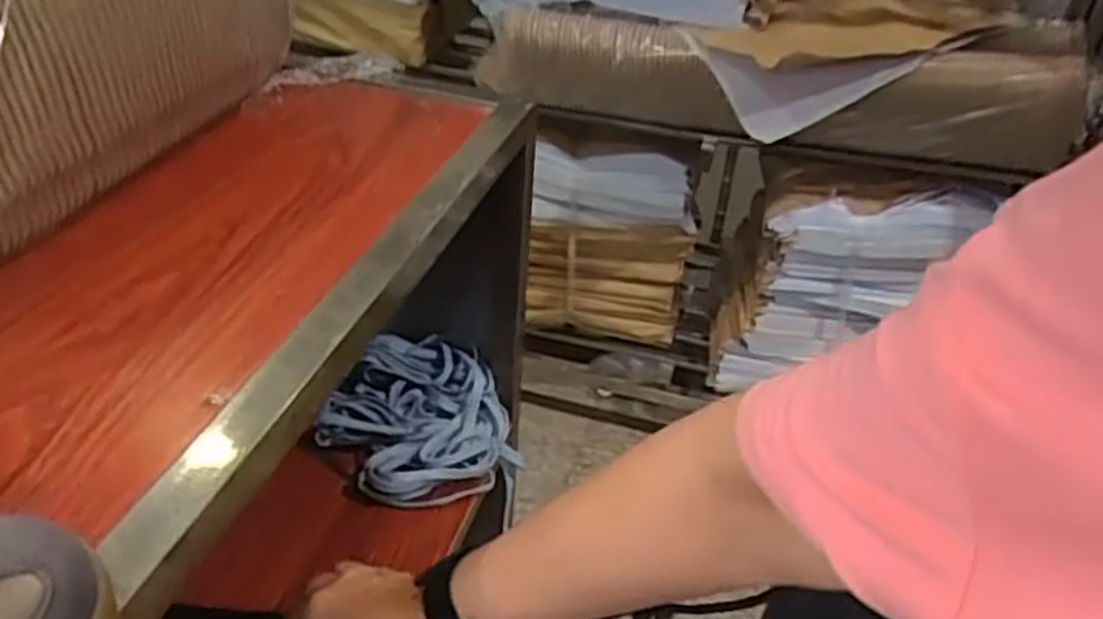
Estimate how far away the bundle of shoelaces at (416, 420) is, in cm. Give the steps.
Endpoints: (311, 430), (510, 430)
True size ≈ 18.6 cm
Size in the image = 510 - 311 = 199 px
Focal length ≈ 870 px
Distance = focal length × true size / size in the image = 870 × 18.6 / 199 = 81.3 cm
